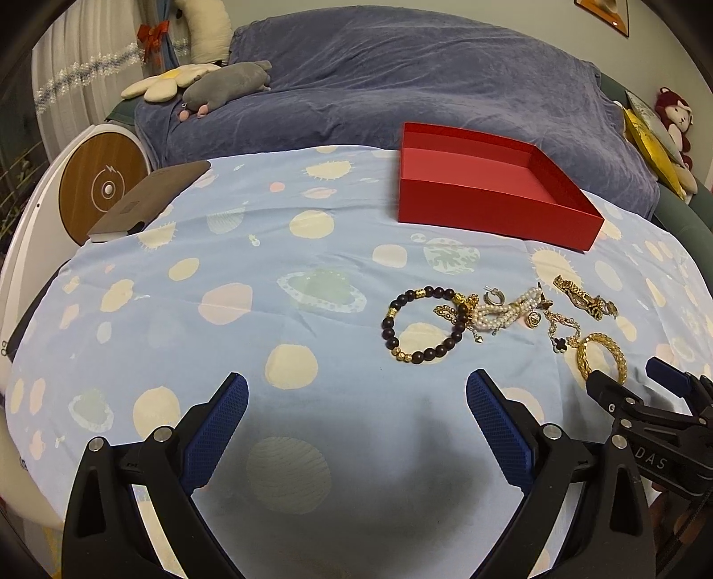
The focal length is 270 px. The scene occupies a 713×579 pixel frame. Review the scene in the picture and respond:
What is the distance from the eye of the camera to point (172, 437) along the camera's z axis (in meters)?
0.062

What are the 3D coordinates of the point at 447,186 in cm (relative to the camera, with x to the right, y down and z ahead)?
(8.2, -10.3, 23.0)

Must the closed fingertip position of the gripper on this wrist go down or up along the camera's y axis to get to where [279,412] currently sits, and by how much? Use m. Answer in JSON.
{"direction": "down", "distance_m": 0.032}

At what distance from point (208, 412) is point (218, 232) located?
0.237 meters

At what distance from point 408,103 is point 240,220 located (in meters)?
0.735

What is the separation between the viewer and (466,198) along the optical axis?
234 mm

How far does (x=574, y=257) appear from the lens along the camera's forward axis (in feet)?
0.786

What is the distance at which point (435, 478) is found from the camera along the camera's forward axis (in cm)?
12.3

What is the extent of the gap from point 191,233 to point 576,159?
1080 mm

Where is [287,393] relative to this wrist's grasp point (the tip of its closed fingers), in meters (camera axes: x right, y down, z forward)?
(-0.042, 0.023, 0.027)

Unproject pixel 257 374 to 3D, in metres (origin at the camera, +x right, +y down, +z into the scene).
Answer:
(-0.064, 0.048, 0.165)

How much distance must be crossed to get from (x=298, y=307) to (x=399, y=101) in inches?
32.71

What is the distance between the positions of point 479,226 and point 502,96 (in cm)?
107.8

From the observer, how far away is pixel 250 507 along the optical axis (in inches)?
4.34

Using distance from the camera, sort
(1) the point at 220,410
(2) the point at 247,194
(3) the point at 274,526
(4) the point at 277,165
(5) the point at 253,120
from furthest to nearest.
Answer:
(5) the point at 253,120 > (4) the point at 277,165 > (2) the point at 247,194 > (3) the point at 274,526 > (1) the point at 220,410

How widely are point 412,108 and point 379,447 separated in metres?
0.874

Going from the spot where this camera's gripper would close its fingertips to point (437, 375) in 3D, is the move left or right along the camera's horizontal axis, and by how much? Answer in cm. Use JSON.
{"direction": "right", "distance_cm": 5.0}

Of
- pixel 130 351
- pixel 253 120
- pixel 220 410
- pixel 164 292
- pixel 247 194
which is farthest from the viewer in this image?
pixel 253 120

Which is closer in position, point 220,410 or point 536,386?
point 220,410

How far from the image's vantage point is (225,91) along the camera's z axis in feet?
2.535

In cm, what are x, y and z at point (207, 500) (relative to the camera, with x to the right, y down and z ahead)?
(-8.7, 11.6, 10.9)

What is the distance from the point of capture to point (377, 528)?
0.106m

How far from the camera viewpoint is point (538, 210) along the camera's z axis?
223 mm

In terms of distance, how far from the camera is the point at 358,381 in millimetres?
163

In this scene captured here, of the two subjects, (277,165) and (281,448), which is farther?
(277,165)

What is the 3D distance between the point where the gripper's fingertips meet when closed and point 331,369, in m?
0.042
